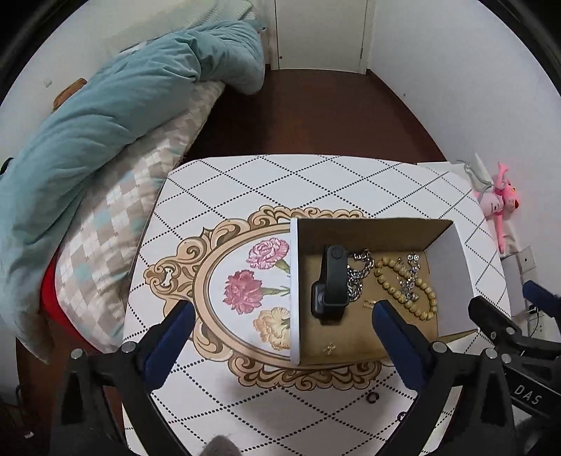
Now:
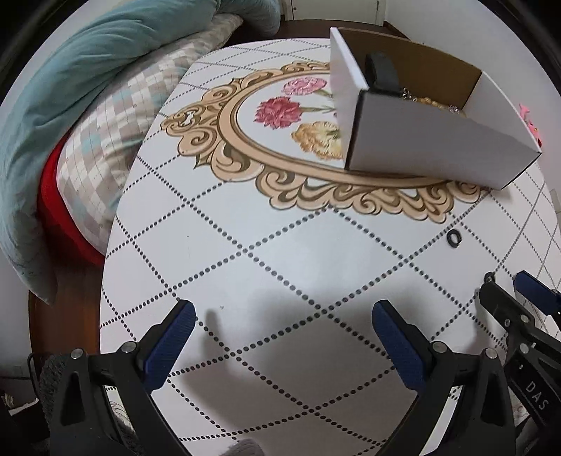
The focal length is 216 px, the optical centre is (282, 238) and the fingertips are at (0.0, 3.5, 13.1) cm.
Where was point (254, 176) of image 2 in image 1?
[226, 358]
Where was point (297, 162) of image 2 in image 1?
[257, 351]
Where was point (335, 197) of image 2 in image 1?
[283, 379]
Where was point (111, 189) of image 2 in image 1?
[110, 322]
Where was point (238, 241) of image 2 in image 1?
[220, 402]
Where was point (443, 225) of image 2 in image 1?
[365, 389]
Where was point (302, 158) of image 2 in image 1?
[261, 347]
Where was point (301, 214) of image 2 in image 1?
[259, 390]
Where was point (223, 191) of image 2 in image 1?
[205, 365]
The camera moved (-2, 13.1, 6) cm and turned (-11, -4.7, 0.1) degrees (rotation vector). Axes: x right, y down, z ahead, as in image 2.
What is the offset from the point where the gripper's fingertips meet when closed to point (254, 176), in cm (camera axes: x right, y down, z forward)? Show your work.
Same point in image 1: (226, 358)
Lens distortion: too large to triangulate
Depth ≈ 15.5 cm
Right of the camera ≈ -2.1 cm
Down from the camera ≈ -4.6 cm
Offset = (right, down, depth) − fingertips = (-2.1, -4.6, 15.5) − (0.0, 3.5, 13.1) = (-2.1, -8.1, 2.4) cm
Between the fingers? no
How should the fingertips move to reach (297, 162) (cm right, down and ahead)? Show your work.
Same point in image 1: (257, 351)
Lens distortion: too large to triangulate
Depth ≈ 15.5 cm
Right of the camera ≈ 1.1 cm
Down from the camera ≈ -5.7 cm
Offset = (right, down, depth) − fingertips = (1.1, -5.7, 15.5) − (0.0, 3.5, 13.1) = (1.1, -9.2, 2.4) cm
Between the fingers? no
